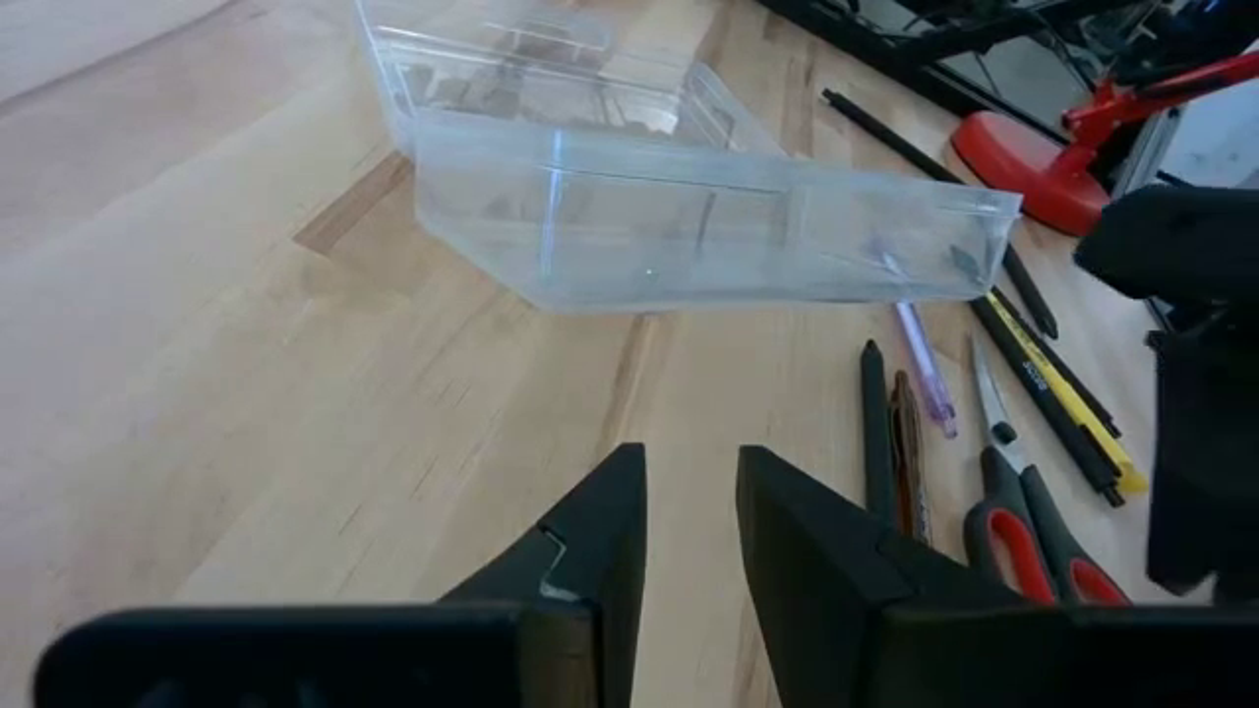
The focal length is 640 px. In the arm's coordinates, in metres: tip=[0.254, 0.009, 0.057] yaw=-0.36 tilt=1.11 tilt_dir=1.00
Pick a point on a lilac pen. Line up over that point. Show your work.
Lilac pen: at (923, 374)
Going straight down, the gripper lands at: (570, 608)
Offset right in the picture ~ 0.155 m
Offset up in the picture ~ 0.125 m
Picture right, in the arm's axes = (cos(yaw), sin(yaw)) = (cos(-0.36), sin(-0.36)) = (0.936, -0.352)
Picture up, in the arm's axes = (-sin(yaw), cos(yaw)) = (0.352, 0.936)
Move = offset right * picture right + offset up * picture up = 0.155 * (0.936, -0.352) + 0.125 * (0.352, 0.936) = (0.189, 0.062) m
New position = tip + move = (0.254, 0.009) + (0.189, 0.062) = (0.443, 0.071) m
Length of the move = sqrt(0.189**2 + 0.062**2) = 0.199 m
Lined up before the move (within 0.02 m)? 0.199 >= 0.02, so no
